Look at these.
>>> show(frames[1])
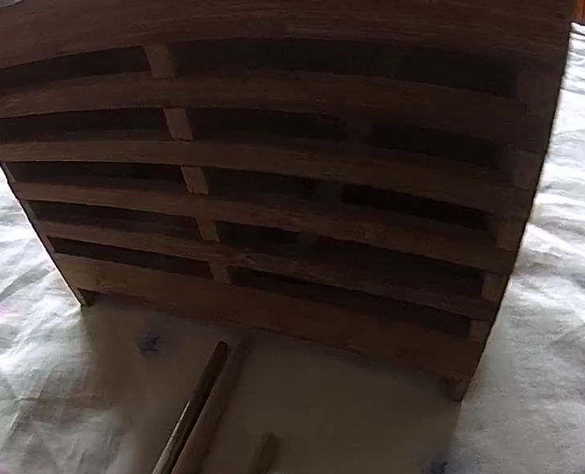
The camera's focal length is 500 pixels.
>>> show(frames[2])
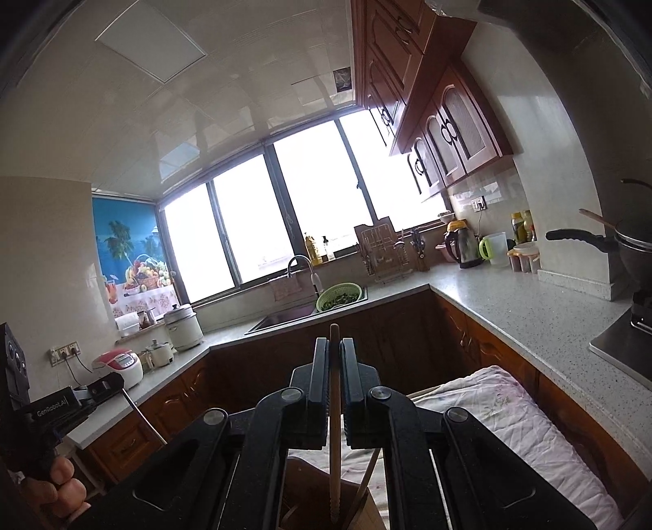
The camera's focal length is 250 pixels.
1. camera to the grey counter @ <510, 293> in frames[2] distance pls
27.9 inches
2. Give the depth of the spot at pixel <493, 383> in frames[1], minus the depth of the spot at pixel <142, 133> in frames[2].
-37.9 inches
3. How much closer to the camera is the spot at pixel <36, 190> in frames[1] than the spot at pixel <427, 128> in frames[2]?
38.6 inches
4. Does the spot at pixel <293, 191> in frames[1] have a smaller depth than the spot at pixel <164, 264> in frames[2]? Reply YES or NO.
YES
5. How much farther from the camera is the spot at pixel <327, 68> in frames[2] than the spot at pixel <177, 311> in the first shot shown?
41.5 inches
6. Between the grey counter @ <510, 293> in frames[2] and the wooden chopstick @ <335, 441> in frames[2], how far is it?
34.2 inches
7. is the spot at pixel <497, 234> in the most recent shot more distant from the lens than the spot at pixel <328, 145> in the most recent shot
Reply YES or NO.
NO
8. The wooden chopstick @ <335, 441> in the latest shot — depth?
3.9 inches
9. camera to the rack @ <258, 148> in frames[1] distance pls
4.0 inches
